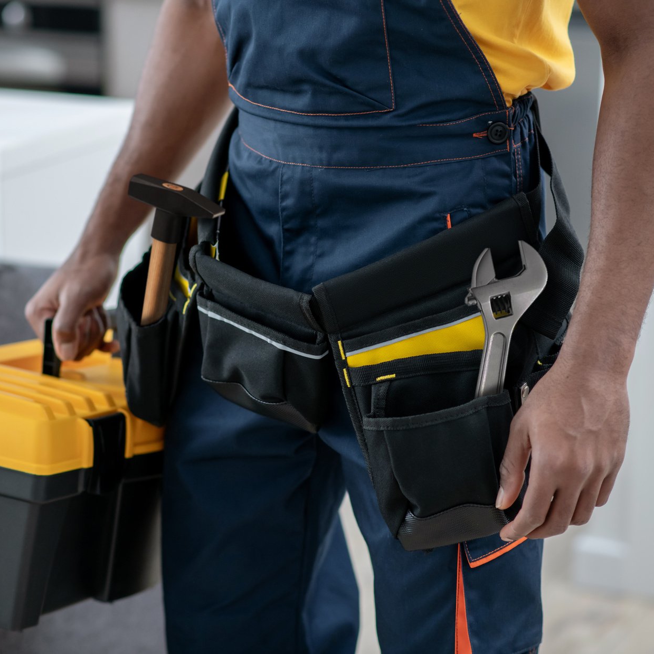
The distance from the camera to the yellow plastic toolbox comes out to 1.61 m.
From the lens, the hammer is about 1.62 m away.
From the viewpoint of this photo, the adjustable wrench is 1.41 m away.
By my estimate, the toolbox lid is 1.63 m from the camera.
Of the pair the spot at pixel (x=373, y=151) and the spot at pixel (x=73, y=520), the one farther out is the spot at pixel (x=73, y=520).
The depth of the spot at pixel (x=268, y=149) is 1.52 m.
